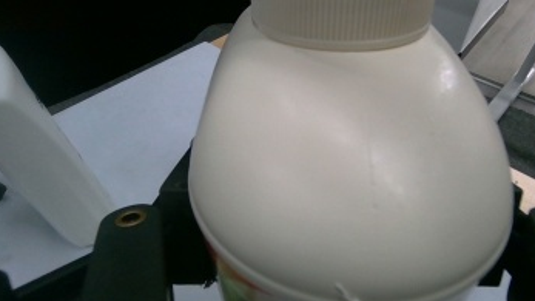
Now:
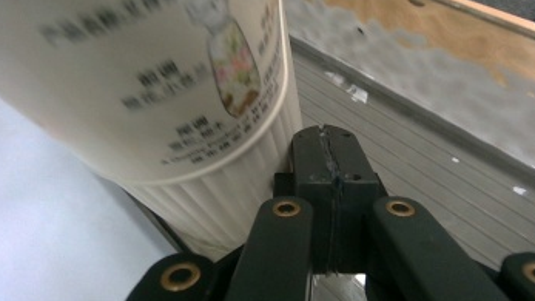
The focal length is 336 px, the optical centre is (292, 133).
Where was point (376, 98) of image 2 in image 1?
hidden
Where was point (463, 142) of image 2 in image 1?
hidden
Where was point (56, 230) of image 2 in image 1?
hidden
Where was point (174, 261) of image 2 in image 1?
on the gripper
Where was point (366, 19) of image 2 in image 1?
hidden
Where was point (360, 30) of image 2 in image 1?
hidden
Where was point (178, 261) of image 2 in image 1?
on the gripper
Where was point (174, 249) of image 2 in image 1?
hidden
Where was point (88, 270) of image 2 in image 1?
hidden
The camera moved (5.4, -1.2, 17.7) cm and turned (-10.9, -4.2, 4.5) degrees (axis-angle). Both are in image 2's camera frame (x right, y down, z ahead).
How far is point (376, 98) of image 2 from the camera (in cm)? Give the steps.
In image 1: hidden, so can't triangulate
Depth ≈ 21.9 cm
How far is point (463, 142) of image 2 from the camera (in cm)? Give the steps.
In image 1: hidden, so can't triangulate
Depth ≈ 19.4 cm
